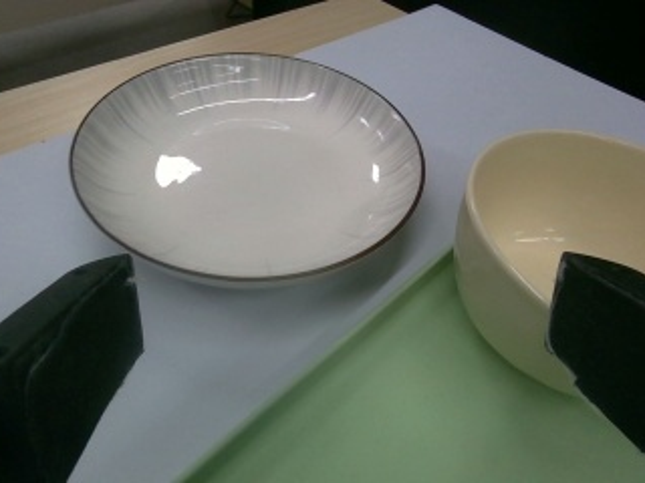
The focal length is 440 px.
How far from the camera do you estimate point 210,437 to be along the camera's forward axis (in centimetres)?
16.3

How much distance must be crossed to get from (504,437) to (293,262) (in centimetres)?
11.5

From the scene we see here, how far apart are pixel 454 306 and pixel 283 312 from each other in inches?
3.21

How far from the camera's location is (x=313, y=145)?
10.66 inches

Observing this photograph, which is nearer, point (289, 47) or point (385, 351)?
point (385, 351)

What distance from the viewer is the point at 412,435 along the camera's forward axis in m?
0.170

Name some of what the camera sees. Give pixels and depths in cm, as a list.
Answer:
- bowl (599,232): 22.0 cm
- plate (246,159): 25.7 cm

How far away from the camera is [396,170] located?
245mm

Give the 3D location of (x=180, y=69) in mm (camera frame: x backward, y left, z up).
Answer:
(-270, 89, 108)

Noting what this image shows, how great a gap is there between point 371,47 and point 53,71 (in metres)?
1.364

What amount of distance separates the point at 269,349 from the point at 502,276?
9.9 cm

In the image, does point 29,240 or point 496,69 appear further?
point 496,69

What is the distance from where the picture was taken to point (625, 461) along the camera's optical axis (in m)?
0.177

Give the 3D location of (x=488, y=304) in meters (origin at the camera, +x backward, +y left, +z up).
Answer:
(-0.164, -0.061, -0.023)

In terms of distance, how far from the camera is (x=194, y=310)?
0.640 ft

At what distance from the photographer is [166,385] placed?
6.80 inches

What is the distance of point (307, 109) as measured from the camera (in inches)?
11.22

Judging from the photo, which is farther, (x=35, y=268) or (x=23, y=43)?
(x=23, y=43)
